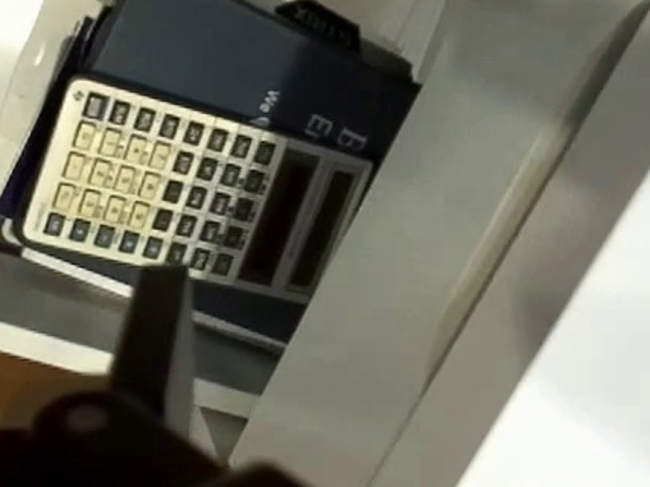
Query: Guess how far the surface at (107, 47) is from the lens. Answer in mm. Answer in a sentence.
Result: The camera is separated from the surface at (107, 47) by 432 millimetres.
Query: How much is the distance from the surface at (154, 259) to the surface at (644, 85)? Answer in mm. Answer in a sentence.
Result: The Euclidean distance from the surface at (154, 259) to the surface at (644, 85) measures 243 millimetres.
Query: What distance is the calculator at (198, 190) from the camera at? Answer in mm. Answer in a sentence.
Result: The z-distance from the camera to the calculator at (198, 190) is 456 millimetres.
Query: Is the surface at (373, 466) more distant from the camera than 600 millimetres?
Result: No
Query: the depth at the surface at (154, 259)? Answer in mm. Answer in a sentence.
Result: Relative to the camera, the surface at (154, 259) sits at a depth of 463 millimetres.
Query: depth of the surface at (524, 15) relative to the surface at (605, 302), how much more
Answer in mm. Answer in a sentence.
Result: The extra depth of the surface at (524, 15) over the surface at (605, 302) is 84 millimetres.
Query: What is the distance between the camera and the surface at (644, 85)? Answer in mm. Answer in a sentence.
Result: Looking through the camera, the surface at (644, 85) is about 277 millimetres away.
Query: How far is it from the calculator at (198, 190) over to the surface at (373, 466)? Answer in mm. Answer in a sentence.
Result: The straight-line distance between the calculator at (198, 190) and the surface at (373, 466) is 159 millimetres.
